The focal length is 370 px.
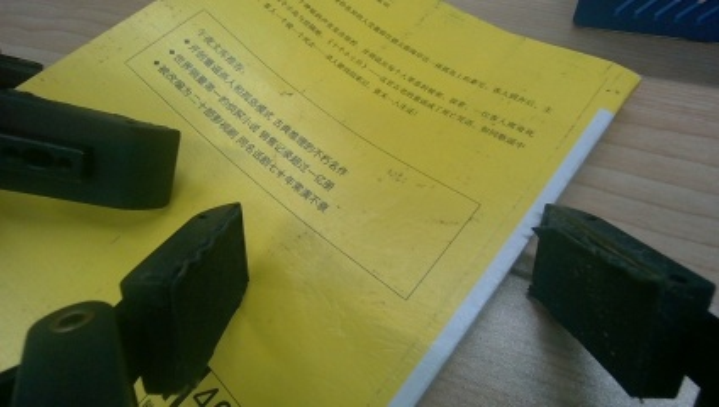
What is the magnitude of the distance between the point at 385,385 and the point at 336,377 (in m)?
0.01

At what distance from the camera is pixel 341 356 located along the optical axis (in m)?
0.08

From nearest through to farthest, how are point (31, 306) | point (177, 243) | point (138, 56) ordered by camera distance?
1. point (177, 243)
2. point (31, 306)
3. point (138, 56)

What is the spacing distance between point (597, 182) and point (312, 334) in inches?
3.82

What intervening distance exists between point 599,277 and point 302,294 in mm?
61

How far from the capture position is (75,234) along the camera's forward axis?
0.10 metres

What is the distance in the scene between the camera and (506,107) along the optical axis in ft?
0.38

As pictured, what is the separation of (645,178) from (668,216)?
13mm

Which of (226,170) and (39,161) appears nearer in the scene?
(39,161)

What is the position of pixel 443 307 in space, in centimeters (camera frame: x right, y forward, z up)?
(1.9, 8.2, -2.3)

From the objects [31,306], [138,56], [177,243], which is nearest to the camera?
[177,243]

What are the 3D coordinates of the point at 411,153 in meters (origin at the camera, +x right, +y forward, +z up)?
(0.014, 0.101, 0.014)

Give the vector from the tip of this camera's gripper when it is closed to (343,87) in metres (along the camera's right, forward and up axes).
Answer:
(-0.014, 0.007, 0.044)

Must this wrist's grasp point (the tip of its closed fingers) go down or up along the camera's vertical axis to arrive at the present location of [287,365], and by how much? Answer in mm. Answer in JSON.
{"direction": "down", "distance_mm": 28}

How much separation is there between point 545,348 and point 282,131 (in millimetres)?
92

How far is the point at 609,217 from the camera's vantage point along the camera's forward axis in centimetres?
10.7

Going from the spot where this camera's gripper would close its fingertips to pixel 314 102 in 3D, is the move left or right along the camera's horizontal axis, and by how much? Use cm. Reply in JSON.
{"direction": "left", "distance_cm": 2.3}

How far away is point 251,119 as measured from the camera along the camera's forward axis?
0.11 m

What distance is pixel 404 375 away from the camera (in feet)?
0.24

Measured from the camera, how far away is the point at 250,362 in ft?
0.26

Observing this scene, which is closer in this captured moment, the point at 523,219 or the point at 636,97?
the point at 523,219

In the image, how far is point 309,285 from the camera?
0.282 feet

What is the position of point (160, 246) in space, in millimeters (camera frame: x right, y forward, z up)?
(-37, 68, -8)

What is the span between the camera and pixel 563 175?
0.10 meters

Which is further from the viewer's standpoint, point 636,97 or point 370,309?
point 636,97

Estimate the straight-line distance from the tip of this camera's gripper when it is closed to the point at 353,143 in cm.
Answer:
2.7

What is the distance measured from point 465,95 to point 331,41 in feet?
0.17
